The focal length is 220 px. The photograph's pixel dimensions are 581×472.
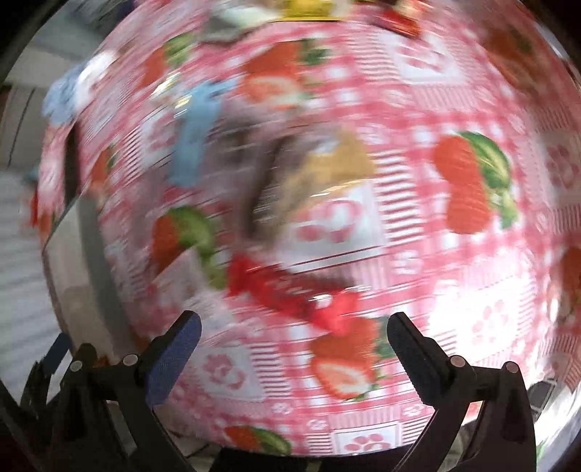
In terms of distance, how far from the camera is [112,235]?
257 mm

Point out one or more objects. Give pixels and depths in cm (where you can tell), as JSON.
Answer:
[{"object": "red wrapper", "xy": [291, 291], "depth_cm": 20.9}, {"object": "tray", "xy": [69, 254]}]

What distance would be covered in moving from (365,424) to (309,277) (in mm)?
215

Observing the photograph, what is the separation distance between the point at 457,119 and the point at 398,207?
0.121 metres

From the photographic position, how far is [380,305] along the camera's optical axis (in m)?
0.193

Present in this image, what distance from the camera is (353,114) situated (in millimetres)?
176

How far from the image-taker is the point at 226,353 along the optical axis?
0.235 m

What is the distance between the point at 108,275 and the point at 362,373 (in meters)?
0.362

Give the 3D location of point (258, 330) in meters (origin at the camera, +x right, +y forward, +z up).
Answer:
(-0.036, 0.221, -0.085)

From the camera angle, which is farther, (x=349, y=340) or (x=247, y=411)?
(x=247, y=411)

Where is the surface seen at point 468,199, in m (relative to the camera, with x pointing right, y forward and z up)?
(0.169, 0.162, 0.047)

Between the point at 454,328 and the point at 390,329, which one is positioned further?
the point at 454,328

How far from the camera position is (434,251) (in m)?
0.177

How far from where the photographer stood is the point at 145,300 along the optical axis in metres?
0.254

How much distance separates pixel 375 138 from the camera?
6.90 inches

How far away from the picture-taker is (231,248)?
0.707 ft

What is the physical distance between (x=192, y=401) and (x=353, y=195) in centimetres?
36.3

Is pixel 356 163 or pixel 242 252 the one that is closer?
pixel 356 163
